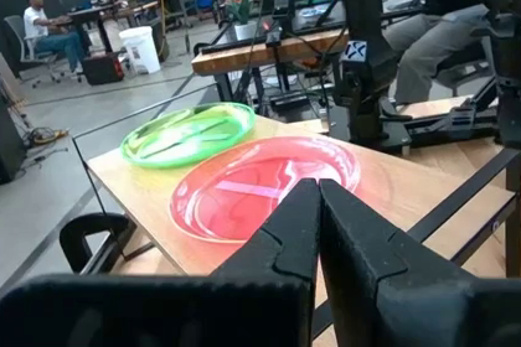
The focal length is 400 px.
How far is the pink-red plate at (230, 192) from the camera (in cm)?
35.4
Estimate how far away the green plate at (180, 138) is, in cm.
44.7
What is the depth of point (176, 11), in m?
5.056
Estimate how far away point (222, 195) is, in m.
0.339
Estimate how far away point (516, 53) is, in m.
0.426
